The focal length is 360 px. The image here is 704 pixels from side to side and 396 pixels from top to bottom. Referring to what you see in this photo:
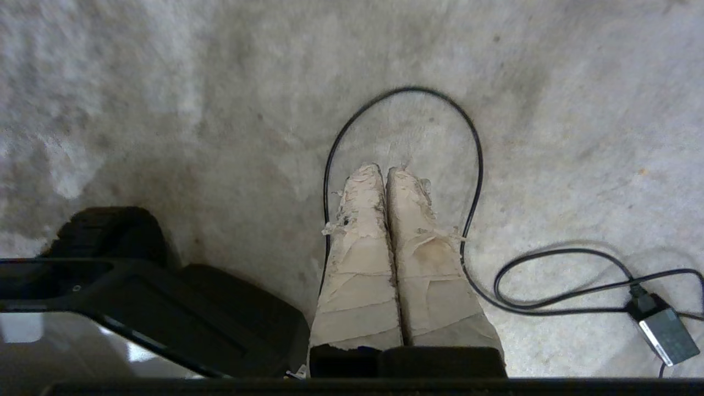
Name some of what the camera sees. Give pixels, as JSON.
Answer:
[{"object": "looped black cable", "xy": [479, 155]}]

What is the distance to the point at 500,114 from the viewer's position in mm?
433

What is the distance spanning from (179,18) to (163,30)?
0.98 inches

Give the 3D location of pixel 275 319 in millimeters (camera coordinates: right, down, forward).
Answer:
(-101, 154, 457)

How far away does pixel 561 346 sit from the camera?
0.550 metres

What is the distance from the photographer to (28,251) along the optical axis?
0.522 m

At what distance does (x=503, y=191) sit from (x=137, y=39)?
19.36 inches

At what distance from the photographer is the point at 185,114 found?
17.62 inches

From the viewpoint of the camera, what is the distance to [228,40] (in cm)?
41.6

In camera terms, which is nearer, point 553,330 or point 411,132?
point 411,132

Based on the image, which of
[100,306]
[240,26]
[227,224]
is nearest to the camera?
[100,306]

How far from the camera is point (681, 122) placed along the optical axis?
431mm

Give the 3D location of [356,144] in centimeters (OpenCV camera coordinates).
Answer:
(0.4, -7.1, 45.2)

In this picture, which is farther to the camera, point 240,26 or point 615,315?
point 615,315

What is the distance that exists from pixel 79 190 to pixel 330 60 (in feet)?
1.280

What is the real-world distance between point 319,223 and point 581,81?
14.53 inches

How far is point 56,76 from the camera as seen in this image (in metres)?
0.437

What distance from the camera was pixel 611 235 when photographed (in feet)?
1.593
